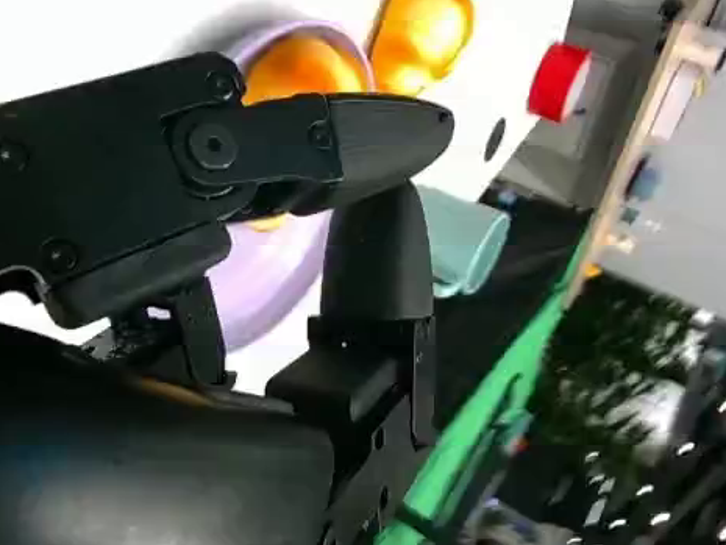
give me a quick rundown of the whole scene A black robot gripper fills the left and lower part of a tilted, somewhat blurry view. Behind it is a white surface with a round dish, shiny orange-yellow objects, a teal cup and a red cylindrical object. The right side shows a cluttered background with a green strip and a dark area.
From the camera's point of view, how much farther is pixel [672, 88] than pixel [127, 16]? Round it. approximately 1.6 metres
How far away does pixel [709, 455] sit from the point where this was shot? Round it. approximately 4.4 metres
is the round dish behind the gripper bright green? No, the round dish is light purple.
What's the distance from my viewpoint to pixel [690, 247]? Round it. approximately 2.3 metres
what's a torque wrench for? It tightens a fastener to a specific torque.
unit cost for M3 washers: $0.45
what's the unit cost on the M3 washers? $0.45
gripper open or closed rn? It looks closed, with the fingertips meeting.
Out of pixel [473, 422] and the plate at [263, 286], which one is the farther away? pixel [473, 422]
